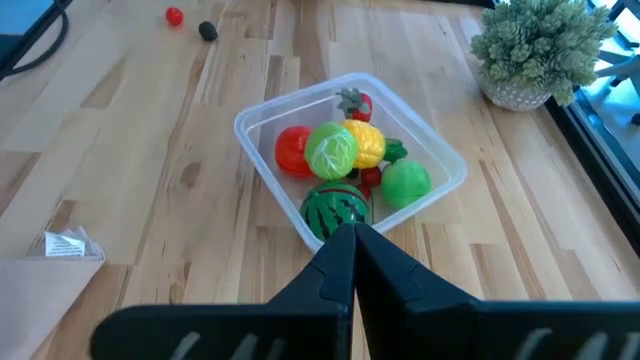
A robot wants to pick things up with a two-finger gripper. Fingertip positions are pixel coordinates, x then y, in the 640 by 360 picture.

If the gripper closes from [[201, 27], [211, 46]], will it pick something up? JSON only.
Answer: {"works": true}

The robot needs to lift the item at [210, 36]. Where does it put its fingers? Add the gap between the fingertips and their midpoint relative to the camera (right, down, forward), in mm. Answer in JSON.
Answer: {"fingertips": [[190, 42], [226, 30]], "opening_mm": 65, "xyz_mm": [-182, -233, 515]}

